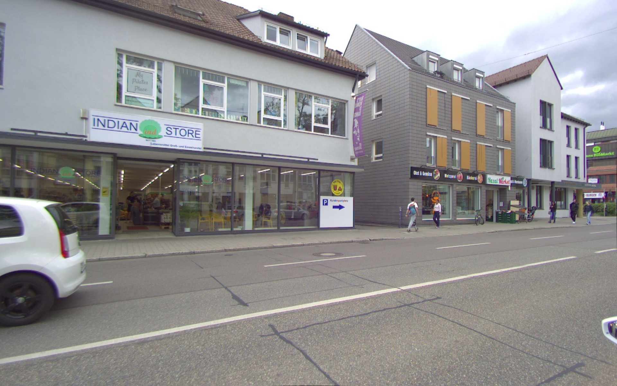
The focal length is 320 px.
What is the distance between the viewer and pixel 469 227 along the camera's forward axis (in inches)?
677

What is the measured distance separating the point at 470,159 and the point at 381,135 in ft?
22.2

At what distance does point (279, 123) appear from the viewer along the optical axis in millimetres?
14796

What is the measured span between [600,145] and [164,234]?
276 feet

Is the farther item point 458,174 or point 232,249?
point 458,174

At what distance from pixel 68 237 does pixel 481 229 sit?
17639 millimetres

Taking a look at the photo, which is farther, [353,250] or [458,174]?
[458,174]

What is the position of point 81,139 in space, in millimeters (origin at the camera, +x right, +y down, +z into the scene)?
(-7126, -1679, 9841)

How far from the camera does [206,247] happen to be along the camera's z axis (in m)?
9.60

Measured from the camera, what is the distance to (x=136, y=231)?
12.2m

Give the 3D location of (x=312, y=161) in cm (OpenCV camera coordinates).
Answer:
(5, -145, 1428)

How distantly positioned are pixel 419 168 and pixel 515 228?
5.98 meters

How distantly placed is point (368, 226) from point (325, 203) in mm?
2722

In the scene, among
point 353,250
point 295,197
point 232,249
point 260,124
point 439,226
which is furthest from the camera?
point 295,197

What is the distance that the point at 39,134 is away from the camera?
368 inches

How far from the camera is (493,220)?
22.7m

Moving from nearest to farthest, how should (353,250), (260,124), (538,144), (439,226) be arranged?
(353,250) → (260,124) → (439,226) → (538,144)

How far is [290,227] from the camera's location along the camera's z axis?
586 inches

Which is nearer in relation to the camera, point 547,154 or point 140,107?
point 140,107

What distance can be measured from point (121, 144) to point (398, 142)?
574 inches

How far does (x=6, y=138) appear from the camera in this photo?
9562mm

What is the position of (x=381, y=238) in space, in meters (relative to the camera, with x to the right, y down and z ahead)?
(2.79, 1.61, 12.43)

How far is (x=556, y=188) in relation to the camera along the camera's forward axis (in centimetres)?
3444
